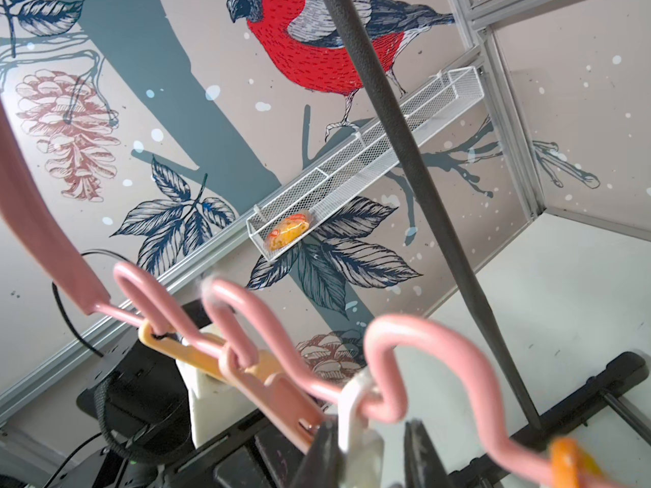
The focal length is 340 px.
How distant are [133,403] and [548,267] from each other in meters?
0.660

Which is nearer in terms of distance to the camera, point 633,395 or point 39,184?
point 633,395

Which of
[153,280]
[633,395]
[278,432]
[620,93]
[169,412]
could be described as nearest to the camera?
[153,280]

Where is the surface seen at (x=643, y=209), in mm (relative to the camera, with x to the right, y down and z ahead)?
(570, -58, 546)

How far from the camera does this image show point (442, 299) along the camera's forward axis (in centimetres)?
78.5

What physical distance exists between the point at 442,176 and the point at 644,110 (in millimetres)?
343

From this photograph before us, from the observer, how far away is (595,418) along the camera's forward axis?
15.73 inches

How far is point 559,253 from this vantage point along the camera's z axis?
2.011ft

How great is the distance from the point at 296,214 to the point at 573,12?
513mm

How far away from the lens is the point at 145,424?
0.266 metres

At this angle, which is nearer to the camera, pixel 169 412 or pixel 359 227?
pixel 169 412

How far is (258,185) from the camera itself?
622mm

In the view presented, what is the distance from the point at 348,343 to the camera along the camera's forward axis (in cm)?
75.6

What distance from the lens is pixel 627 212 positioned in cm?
57.7

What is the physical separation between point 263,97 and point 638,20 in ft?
1.810

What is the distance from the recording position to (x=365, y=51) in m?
0.217

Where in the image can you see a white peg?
(357, 445)

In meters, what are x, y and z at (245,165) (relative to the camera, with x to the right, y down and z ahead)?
(-0.133, -0.126, 0.607)
